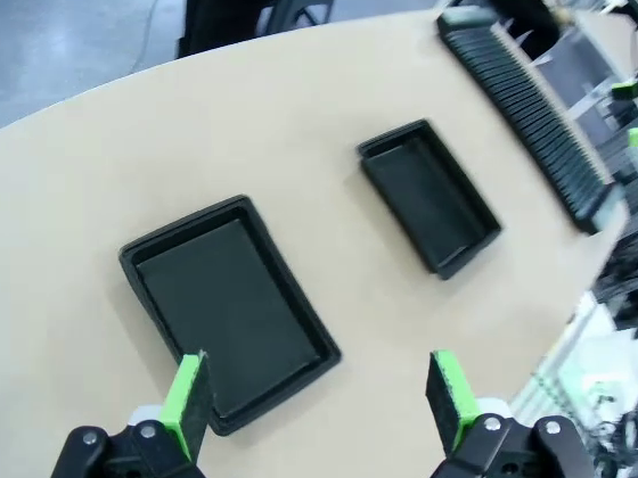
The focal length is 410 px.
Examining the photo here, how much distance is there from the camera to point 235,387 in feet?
1.174

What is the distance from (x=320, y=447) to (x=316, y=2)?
153.4 centimetres

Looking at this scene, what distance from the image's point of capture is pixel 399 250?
0.479 metres

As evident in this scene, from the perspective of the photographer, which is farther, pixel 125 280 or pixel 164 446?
pixel 125 280

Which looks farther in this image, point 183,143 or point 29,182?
point 183,143

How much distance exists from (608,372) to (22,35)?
7.332 ft

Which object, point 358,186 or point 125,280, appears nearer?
point 125,280

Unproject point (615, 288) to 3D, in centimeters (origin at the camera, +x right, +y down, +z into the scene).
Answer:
(146.3, 24.9, 165.0)

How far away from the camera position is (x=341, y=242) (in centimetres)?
45.6

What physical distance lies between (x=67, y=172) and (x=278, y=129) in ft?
0.812

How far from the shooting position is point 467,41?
678 mm

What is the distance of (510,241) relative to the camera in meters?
0.557

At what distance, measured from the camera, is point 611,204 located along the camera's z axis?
643 mm

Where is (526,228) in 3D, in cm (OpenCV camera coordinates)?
(32.1, -1.6, 58.1)

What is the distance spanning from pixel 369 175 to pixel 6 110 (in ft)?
4.784

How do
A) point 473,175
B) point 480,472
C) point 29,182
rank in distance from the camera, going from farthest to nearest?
point 473,175 → point 29,182 → point 480,472

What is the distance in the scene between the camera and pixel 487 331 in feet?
1.592

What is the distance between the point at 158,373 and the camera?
34.0 cm

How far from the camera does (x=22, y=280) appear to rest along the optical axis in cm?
31.8

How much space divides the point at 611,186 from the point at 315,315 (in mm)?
683

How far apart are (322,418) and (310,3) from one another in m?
1.491

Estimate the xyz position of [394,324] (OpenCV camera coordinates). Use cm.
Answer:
(8.4, 9.5, 44.3)

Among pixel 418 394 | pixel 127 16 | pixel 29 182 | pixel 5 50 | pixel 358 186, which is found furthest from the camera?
pixel 127 16
